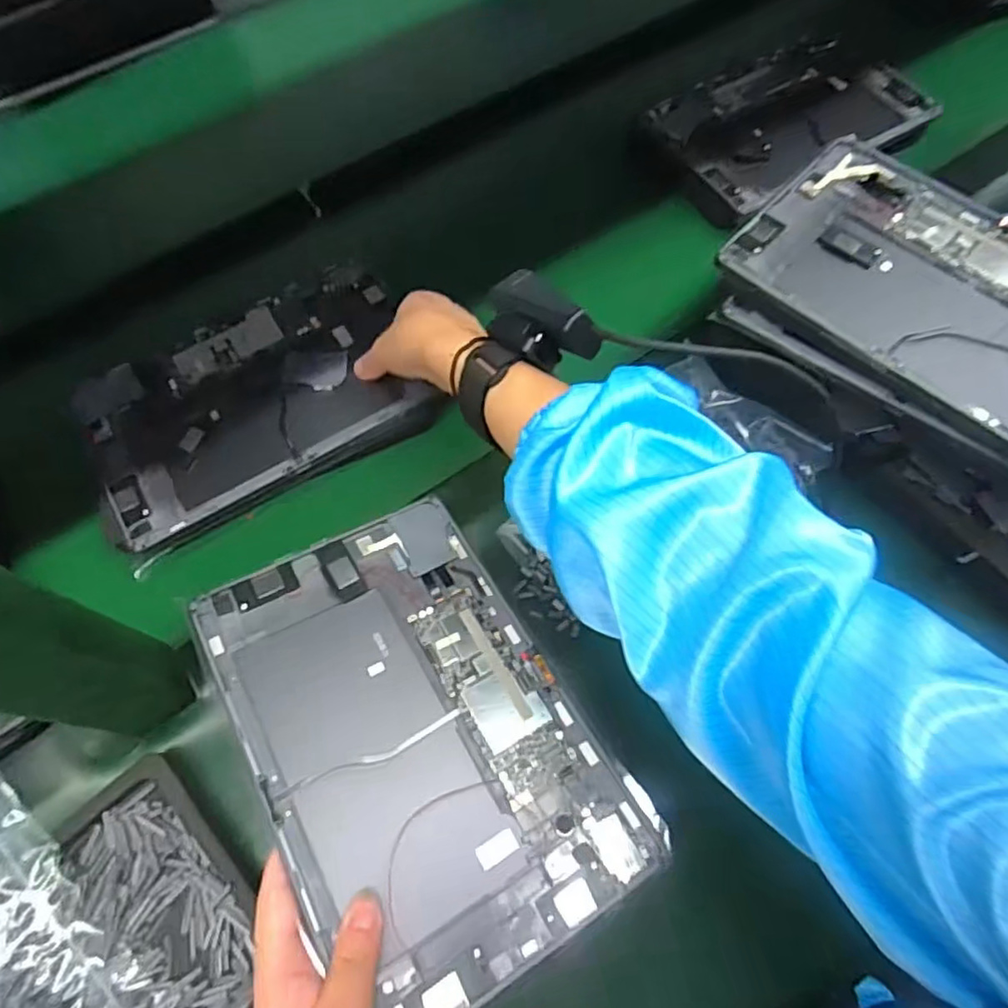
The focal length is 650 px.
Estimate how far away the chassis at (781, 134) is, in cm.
62.4
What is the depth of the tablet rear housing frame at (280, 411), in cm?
49.7
